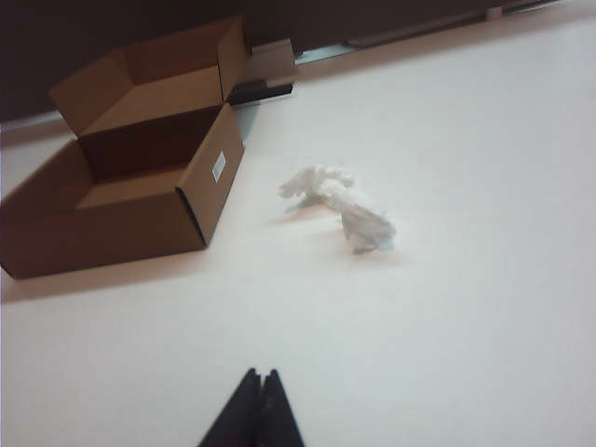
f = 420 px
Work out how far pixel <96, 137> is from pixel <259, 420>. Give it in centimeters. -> About 51.3 centimeters, straight-line.
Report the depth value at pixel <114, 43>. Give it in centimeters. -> Close to 74.0 centimeters.
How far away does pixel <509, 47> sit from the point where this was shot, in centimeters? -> About 55.7 centimeters.
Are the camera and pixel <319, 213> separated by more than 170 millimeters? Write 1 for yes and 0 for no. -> 1
